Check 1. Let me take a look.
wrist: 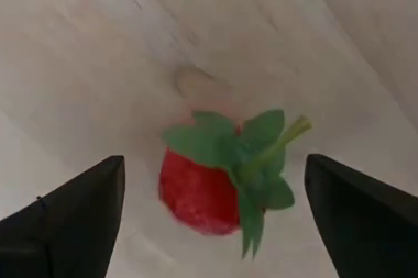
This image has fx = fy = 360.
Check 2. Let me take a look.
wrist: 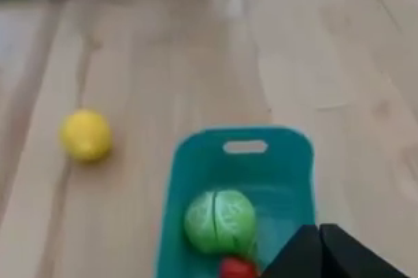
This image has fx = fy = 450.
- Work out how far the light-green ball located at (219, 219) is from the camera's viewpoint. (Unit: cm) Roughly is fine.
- approximately 30 centimetres
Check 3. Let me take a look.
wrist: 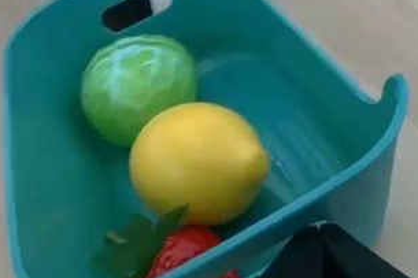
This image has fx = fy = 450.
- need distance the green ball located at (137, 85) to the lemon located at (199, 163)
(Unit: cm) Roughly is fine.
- approximately 5 centimetres
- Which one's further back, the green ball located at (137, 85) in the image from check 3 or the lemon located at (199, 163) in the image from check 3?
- the green ball
